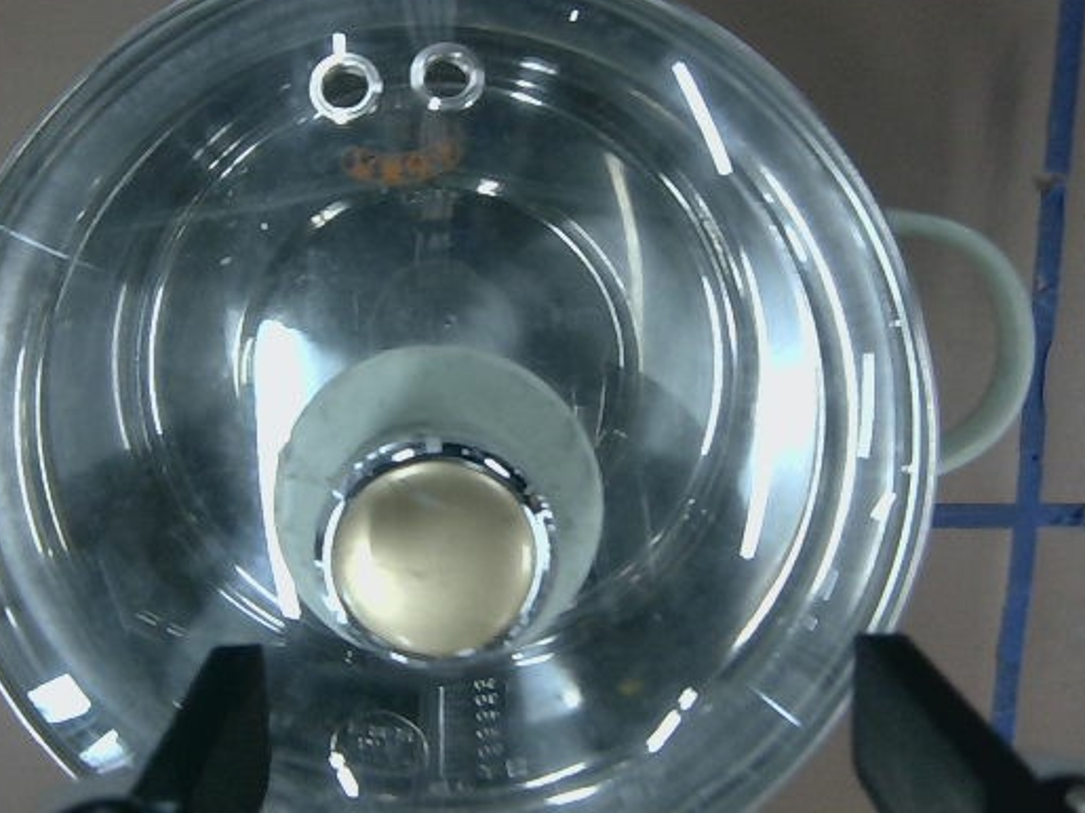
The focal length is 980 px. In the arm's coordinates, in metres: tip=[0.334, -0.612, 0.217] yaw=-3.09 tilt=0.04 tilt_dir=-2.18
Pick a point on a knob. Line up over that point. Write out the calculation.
Knob: pixel (437, 557)
Where the gripper would land: (541, 607)
Error right in the image ≈ -0.018 m
Error up in the image ≈ 0.011 m
Image right, in the arm's axes = (cos(yaw), sin(yaw)) = (cos(-3.09), sin(-3.09)) = (-0.999, -0.052)
Image up, in the arm's axes = (-sin(yaw), cos(yaw)) = (0.052, -0.999)
Move = error right × image right + error up × image up = -0.018 × (-0.999, -0.052) + 0.011 × (0.052, -0.999) = (0.019, -0.010) m
Target = tip + move = (0.334, -0.612) + (0.019, -0.010) = (0.353, -0.622) m
Length of the move = √(0.019² + (-0.010)²) = 0.021 m
Lined up to begin with (within 0.02 m)? 0.021 ≥ 0.02, so no
